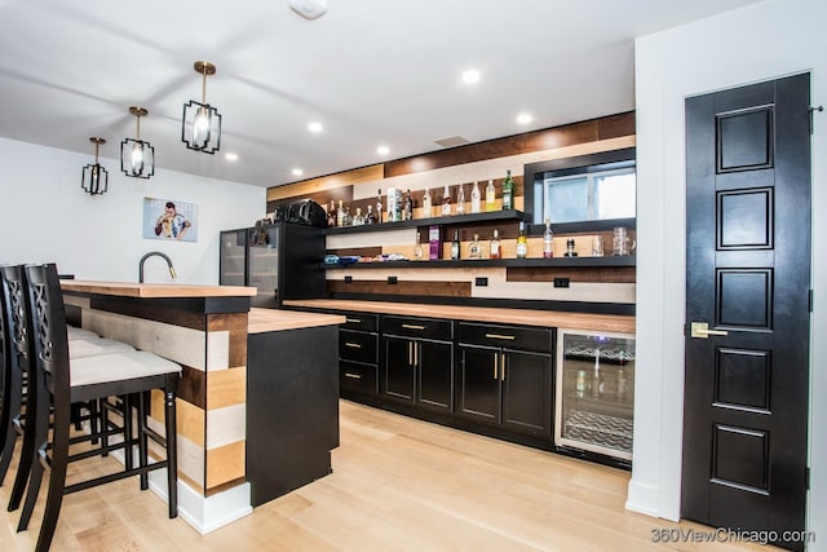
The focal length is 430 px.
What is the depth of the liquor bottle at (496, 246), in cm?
376.6
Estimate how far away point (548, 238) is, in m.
3.49
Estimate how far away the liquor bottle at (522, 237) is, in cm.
358.8
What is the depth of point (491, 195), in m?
3.82
